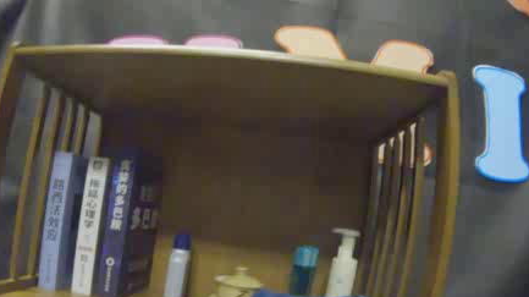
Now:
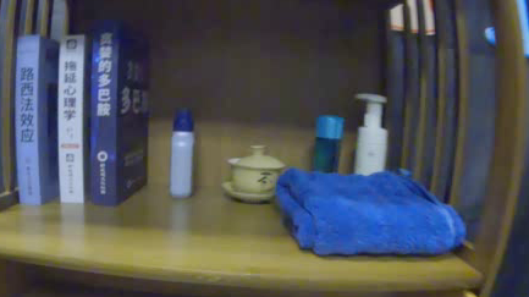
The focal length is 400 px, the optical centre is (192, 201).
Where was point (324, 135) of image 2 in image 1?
[300, 263]
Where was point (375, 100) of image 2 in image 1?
[349, 234]
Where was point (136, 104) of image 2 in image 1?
[145, 221]
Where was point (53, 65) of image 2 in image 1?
[80, 179]
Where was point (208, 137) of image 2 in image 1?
[203, 255]
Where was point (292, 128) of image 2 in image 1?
[276, 253]
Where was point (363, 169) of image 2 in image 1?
[331, 293]
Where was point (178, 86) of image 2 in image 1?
[187, 204]
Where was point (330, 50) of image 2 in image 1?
[320, 183]
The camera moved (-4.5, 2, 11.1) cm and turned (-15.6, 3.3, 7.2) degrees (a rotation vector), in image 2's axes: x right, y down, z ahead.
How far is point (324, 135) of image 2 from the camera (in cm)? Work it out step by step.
Match in image 1: (300, 263)
Lens distortion: too large to triangulate
Depth by eye ≈ 53.8 cm
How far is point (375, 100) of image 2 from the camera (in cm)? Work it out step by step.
Match in image 1: (349, 234)
Lens distortion: too large to triangulate
Depth by eye ≈ 52.2 cm
